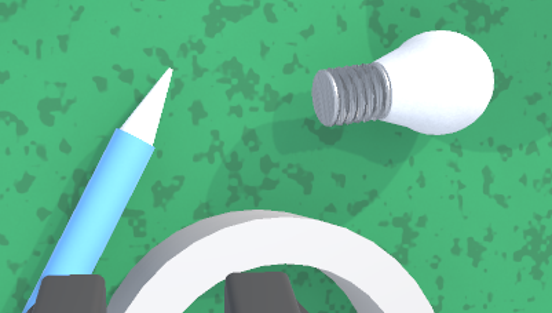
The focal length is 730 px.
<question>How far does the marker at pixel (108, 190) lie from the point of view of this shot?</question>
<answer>195 millimetres</answer>
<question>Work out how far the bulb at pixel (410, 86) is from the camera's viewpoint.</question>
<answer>210 millimetres</answer>
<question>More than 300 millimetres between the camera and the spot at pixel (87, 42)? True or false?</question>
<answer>False</answer>
